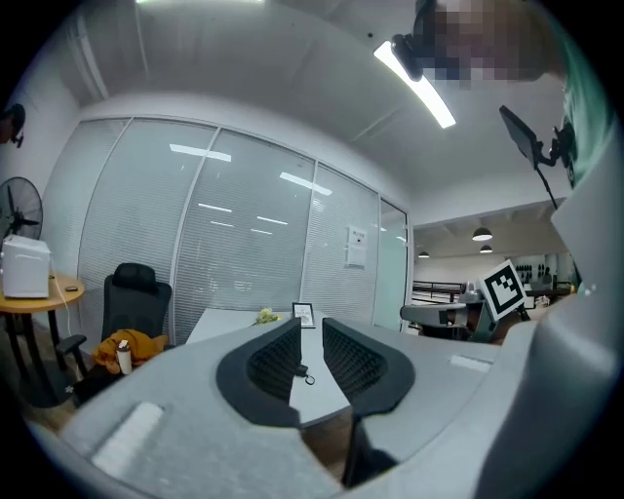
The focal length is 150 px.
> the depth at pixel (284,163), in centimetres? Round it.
It's about 142 cm away.
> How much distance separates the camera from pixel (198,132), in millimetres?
It's about 1009 mm away.
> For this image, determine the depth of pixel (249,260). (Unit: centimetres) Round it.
The camera is 119 cm from pixel (249,260).
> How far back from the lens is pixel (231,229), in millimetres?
The depth is 1142 mm.
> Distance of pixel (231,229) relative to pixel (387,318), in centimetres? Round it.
About 251 cm, straight-line.
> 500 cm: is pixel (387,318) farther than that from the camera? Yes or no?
No.
